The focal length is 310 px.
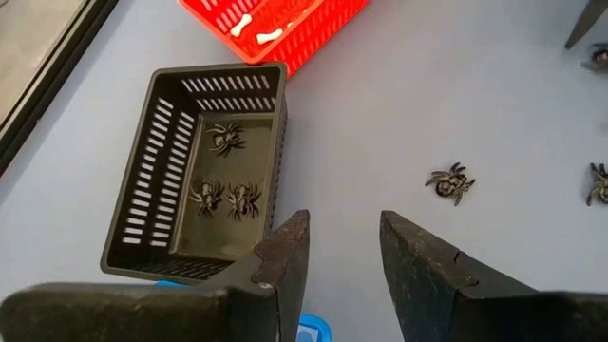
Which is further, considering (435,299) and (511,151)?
(511,151)

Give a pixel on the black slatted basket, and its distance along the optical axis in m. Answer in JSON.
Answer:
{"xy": [151, 180], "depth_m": 0.236}

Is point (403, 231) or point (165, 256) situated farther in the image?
point (165, 256)

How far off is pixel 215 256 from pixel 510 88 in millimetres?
261

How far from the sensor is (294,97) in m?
0.271

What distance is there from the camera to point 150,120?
0.236 meters

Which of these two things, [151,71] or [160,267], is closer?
[160,267]

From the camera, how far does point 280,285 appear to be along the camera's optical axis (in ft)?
0.204

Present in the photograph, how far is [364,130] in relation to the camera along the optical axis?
0.811 ft

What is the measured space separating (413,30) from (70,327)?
11.54 inches

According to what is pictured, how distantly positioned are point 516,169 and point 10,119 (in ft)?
1.575

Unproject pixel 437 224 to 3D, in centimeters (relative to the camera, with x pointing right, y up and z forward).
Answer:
(9.2, -3.6, 21.5)

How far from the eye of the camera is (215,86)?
246 mm

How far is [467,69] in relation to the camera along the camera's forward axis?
0.795 ft

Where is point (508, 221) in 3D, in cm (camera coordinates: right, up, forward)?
(13.6, -3.2, 20.5)

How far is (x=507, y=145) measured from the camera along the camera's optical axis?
219 millimetres

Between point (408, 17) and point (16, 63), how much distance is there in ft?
1.604

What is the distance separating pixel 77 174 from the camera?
0.994ft
